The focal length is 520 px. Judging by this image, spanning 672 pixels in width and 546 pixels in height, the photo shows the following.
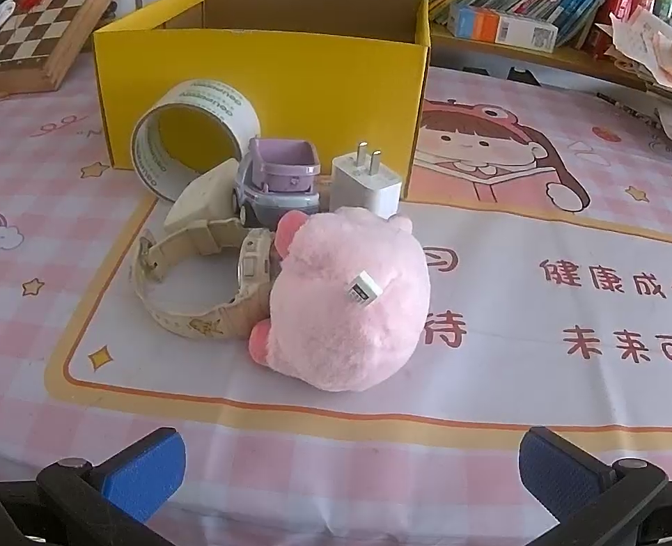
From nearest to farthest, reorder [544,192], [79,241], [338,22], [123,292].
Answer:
[123,292] < [79,241] < [544,192] < [338,22]

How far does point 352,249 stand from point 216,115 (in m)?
0.155

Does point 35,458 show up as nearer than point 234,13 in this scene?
Yes

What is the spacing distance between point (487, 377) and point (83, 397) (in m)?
0.208

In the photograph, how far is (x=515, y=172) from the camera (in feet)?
1.416

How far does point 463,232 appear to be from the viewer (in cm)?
35.6

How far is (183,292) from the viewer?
29.4 cm

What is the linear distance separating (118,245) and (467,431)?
9.59 inches

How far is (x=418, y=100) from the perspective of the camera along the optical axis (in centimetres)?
32.8

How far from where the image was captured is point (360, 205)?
1.018 ft

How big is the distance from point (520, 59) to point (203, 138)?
47.8cm

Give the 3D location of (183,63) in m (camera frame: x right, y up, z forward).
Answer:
(-0.105, 0.145, 0.329)

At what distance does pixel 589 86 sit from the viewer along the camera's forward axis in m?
0.652

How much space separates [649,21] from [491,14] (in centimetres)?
25.6

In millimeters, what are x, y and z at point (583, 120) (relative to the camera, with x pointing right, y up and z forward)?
(294, 188, 556)

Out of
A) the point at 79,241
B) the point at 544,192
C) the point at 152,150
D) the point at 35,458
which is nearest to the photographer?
the point at 35,458

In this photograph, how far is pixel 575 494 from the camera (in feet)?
0.320

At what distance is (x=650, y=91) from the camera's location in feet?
1.753

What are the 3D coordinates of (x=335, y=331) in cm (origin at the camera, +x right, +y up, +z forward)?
(0.0, -2.3, 21.0)

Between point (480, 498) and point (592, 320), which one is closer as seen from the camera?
point (480, 498)

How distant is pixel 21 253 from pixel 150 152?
0.118 meters

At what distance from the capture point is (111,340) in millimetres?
263

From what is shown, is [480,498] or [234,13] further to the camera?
[234,13]
